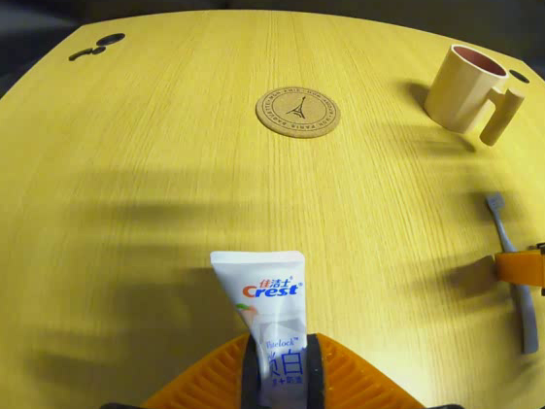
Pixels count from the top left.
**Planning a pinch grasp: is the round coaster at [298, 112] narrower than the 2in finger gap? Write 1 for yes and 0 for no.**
0

